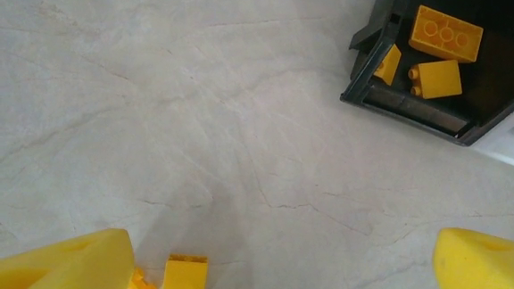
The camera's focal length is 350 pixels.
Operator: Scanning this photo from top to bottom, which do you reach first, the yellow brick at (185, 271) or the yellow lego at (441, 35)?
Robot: The yellow lego.
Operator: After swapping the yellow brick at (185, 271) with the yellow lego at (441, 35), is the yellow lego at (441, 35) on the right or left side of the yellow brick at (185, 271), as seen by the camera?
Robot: Left.
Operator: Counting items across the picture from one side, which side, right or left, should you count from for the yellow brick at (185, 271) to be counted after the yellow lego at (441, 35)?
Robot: Right.
